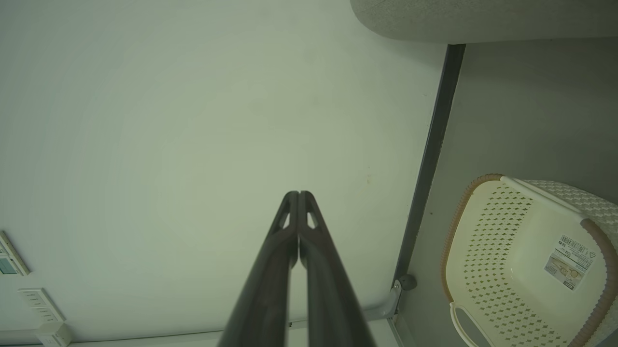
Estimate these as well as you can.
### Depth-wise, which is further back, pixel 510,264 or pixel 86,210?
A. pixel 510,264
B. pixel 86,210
B.

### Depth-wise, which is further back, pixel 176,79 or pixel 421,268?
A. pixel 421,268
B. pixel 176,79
A.

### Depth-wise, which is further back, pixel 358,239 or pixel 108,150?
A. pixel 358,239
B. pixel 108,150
A.

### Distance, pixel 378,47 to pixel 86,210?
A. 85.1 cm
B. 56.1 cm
A.

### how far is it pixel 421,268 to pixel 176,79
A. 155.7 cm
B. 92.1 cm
B.

